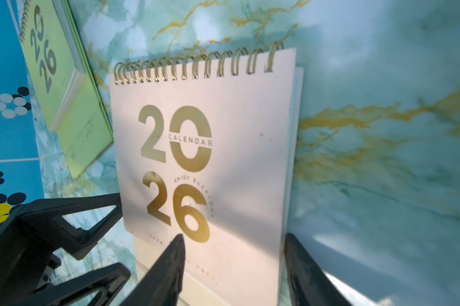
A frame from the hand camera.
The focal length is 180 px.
Operator: What's the lateral misalignment of the yellow-green calendar at 54,68 relative to the jaws?
[a] right: 9 inches [b] left: 9 inches
Robot: [b]
Operator: At what distance from the camera does the yellow-green calendar at 54,68 appear?
[a] 13 inches [b] 9 inches
Robot: [b]
